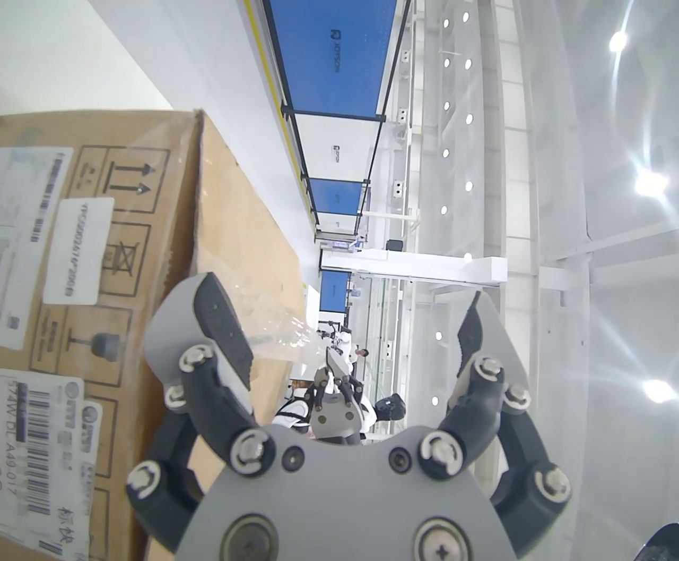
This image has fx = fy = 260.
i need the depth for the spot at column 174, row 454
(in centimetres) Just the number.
7.0
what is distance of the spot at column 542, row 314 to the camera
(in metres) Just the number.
4.263
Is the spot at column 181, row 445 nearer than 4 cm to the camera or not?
no
